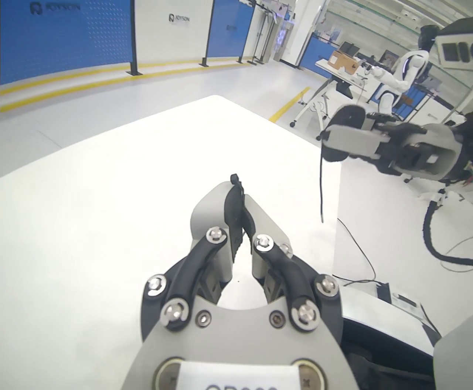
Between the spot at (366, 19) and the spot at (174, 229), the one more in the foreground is the spot at (174, 229).
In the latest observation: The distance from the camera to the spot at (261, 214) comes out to 11.0cm.
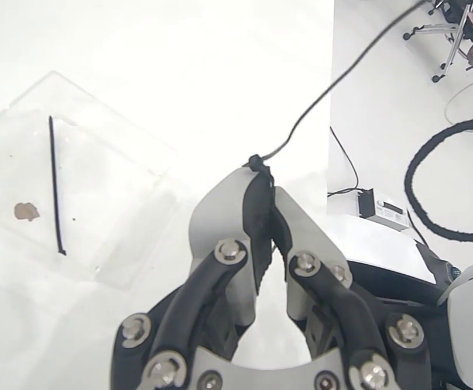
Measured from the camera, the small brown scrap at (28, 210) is 18.8cm away.
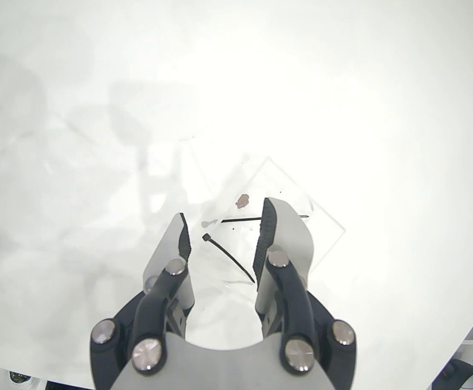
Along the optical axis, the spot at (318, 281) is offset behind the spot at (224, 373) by 17.7cm.
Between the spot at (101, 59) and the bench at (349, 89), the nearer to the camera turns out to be the spot at (101, 59).
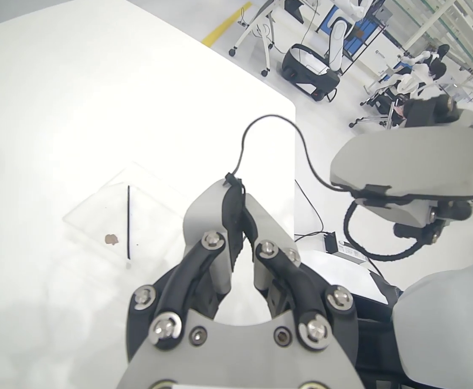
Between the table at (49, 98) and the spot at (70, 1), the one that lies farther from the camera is the spot at (70, 1).
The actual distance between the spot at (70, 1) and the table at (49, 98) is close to 31.6cm.
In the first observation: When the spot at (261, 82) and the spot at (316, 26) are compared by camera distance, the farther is the spot at (316, 26).
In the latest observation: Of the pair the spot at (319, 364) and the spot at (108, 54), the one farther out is the spot at (108, 54).
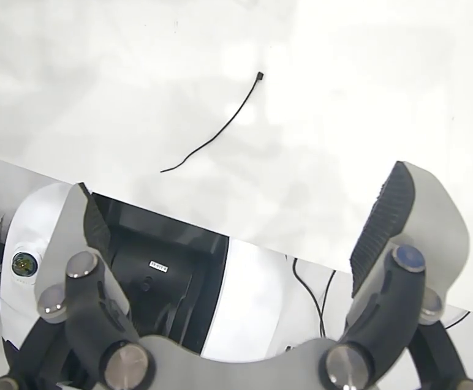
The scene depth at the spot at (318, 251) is 23.6cm.
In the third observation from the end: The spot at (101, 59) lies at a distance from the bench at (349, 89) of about 21.2cm.
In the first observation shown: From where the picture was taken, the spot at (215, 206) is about 9.6cm away.
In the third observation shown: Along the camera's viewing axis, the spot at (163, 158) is 16.5cm out.
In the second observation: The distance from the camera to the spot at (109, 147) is 22.4cm.
